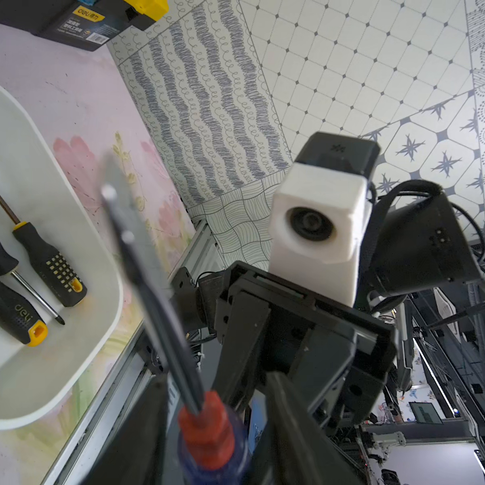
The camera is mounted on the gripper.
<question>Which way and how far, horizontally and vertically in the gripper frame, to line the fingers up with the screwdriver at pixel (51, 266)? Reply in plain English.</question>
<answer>The sideways and vertical offset from the gripper's axis to the screwdriver at pixel (51, 266) is 6.6 in left and 2.5 in down.</answer>
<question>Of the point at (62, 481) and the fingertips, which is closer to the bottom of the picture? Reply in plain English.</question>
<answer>The point at (62, 481) is nearer the bottom of the picture than the fingertips.</answer>
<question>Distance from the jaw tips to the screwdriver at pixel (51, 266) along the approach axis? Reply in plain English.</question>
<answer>Along where the gripper points, the separation between its tips and the screwdriver at pixel (51, 266) is 6.7 in.</answer>
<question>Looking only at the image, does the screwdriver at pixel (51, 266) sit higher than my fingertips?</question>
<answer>Yes.</answer>
